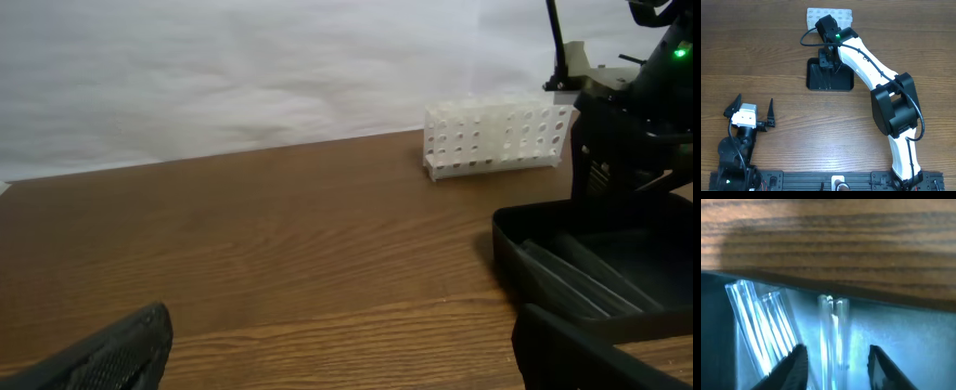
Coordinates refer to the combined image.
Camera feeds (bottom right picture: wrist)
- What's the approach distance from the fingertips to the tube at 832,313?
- Approx. 1.8 inches.
